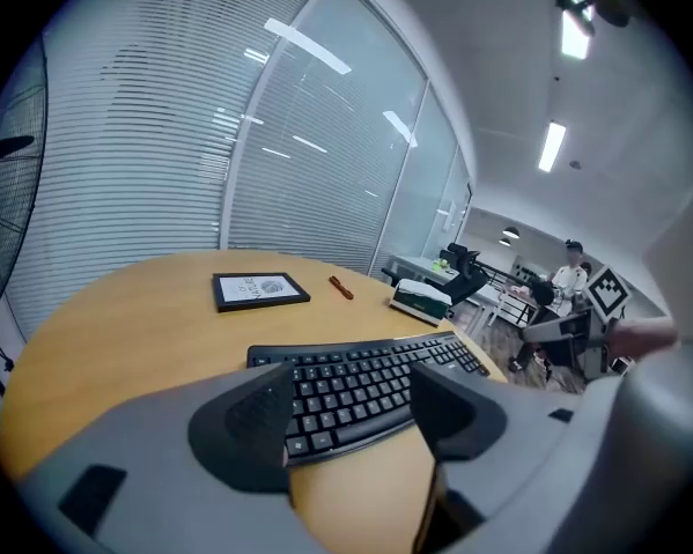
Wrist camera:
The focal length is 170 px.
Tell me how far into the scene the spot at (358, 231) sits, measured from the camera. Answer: Roughly 45 in from the viewpoint.
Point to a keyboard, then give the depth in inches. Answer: (360, 385), 8 in
